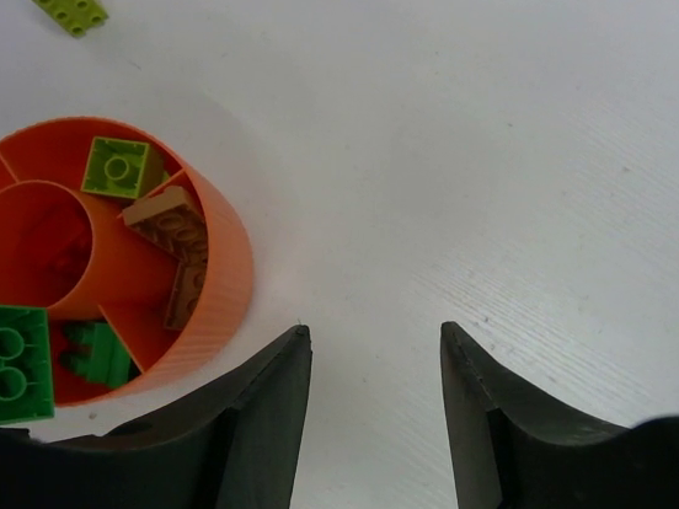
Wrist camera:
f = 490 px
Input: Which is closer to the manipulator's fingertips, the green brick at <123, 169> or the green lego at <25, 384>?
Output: green lego
